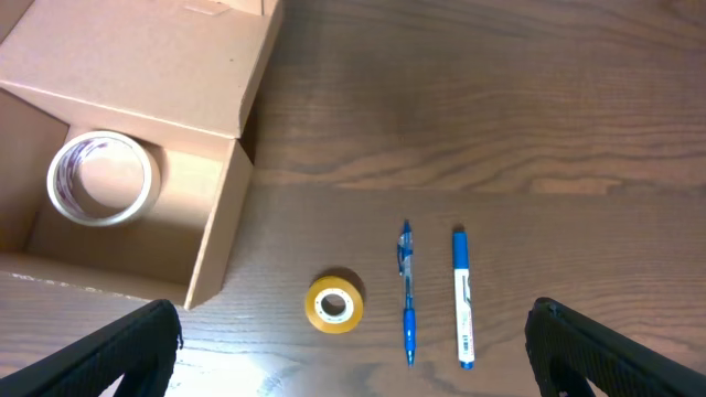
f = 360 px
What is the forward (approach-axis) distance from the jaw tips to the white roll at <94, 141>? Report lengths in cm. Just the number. 25.6
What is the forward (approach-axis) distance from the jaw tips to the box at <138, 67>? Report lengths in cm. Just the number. 22.9
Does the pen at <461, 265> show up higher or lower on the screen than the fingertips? higher
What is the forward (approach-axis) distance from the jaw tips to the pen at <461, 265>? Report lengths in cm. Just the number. 24.0
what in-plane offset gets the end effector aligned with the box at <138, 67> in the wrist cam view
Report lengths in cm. 17.1 left / 4.7 up
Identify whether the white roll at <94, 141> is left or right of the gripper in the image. left
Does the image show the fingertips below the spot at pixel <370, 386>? no
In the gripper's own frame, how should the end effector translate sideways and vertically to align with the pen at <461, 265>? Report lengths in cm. 11.5 right / 15.0 down
